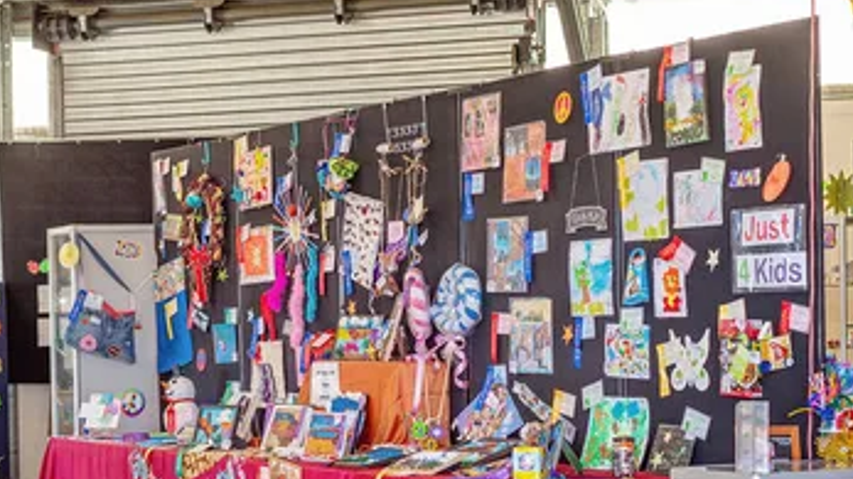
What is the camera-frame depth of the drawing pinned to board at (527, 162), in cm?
759.4
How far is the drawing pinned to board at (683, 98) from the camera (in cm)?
682.4
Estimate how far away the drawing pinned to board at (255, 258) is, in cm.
946.1
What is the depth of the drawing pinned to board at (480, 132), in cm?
784.0
